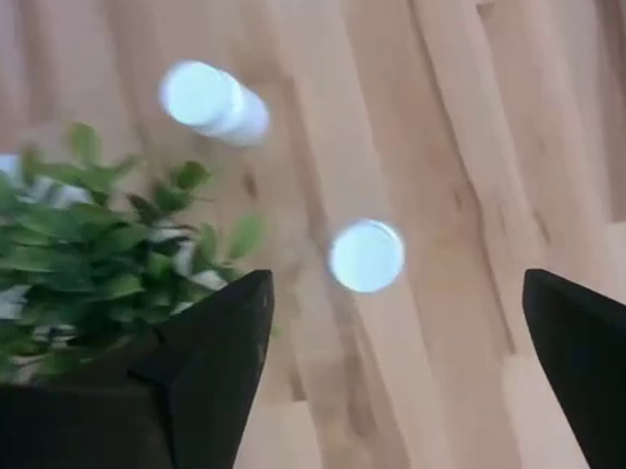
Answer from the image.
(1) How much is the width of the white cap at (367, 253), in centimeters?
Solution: about 4.0 cm
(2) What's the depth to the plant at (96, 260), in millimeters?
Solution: about 207 mm
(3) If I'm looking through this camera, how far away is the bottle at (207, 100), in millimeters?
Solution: about 249 mm
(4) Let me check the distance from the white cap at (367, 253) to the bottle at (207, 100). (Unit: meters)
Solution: about 0.122 m
